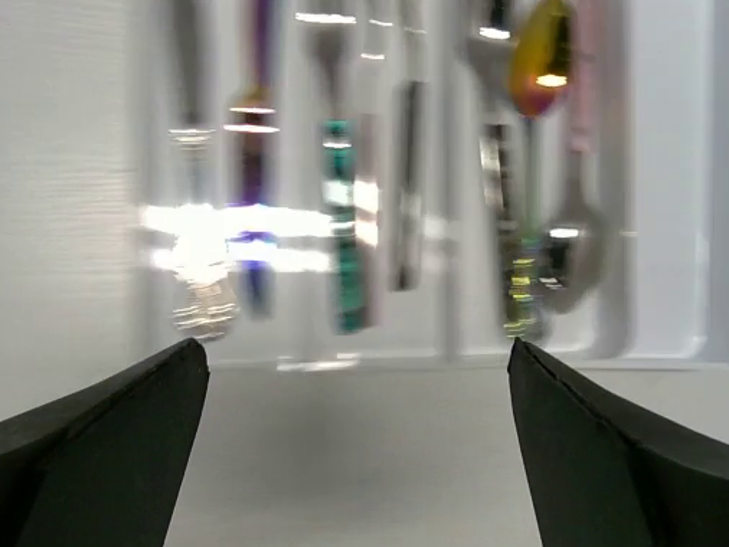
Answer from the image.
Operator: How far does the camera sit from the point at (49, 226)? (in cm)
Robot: Roughly 29 cm.
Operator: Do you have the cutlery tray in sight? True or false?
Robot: true
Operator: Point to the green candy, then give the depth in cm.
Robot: No green candy in view, so I can't say.
